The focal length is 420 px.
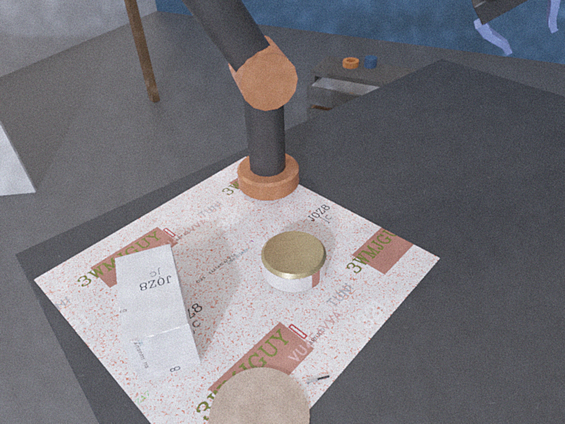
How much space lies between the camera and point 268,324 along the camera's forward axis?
500mm

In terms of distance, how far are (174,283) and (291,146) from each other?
41.9cm

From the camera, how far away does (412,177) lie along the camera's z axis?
713 mm

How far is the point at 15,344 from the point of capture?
1.183 meters

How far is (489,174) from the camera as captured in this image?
0.713 metres

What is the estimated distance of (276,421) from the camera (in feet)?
1.348

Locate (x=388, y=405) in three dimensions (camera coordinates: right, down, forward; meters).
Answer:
(0.107, 0.195, 0.425)

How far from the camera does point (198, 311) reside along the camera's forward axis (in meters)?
0.517

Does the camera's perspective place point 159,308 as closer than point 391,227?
Yes

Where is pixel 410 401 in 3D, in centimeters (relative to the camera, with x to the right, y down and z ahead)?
(13.0, 19.2, 42.7)

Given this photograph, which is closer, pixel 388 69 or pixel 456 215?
pixel 456 215

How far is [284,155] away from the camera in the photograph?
664 mm

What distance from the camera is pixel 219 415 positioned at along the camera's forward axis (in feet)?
1.369

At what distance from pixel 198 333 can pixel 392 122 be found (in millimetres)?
583

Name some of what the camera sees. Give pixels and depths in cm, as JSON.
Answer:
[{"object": "box", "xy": [154, 314], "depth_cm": 42.7}, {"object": "can", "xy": [293, 261], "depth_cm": 52.7}]

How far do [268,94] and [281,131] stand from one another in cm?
7.6

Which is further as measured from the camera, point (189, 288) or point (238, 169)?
point (238, 169)

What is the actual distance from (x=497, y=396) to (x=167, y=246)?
1.282 ft
